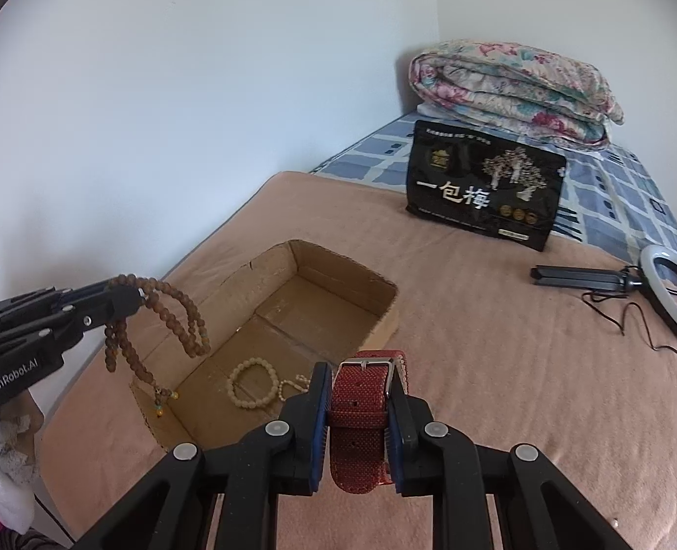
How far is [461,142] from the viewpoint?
381 mm

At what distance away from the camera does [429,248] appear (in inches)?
16.47

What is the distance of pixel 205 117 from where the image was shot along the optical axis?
0.433 m

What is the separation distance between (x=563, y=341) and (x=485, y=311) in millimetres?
109

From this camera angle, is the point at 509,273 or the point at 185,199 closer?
the point at 509,273

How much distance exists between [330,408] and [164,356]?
269mm

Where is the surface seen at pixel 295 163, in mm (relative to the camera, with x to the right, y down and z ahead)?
(-100, -256, 658)

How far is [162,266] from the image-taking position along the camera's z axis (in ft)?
1.504

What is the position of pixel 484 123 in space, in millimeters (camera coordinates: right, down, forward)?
(484, -519, 843)

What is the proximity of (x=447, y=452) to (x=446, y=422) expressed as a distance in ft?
0.707

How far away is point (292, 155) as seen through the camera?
64.0 centimetres

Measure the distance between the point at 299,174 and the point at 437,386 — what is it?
49.0 cm

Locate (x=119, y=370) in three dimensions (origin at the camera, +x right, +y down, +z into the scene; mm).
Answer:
(-310, 128, 326)

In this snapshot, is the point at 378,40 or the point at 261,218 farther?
the point at 378,40

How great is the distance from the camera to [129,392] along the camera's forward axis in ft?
0.989

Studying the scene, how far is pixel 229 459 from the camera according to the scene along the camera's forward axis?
0.066 meters

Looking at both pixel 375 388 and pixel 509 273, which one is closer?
pixel 375 388

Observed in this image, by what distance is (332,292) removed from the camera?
37.2cm

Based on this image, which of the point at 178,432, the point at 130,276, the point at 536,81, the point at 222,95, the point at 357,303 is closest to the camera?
the point at 130,276

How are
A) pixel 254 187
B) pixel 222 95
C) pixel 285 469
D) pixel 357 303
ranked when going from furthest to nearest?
pixel 254 187, pixel 222 95, pixel 357 303, pixel 285 469

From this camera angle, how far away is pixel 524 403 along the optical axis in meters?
0.239

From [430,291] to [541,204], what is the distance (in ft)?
0.700

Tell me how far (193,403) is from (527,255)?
48.0 centimetres
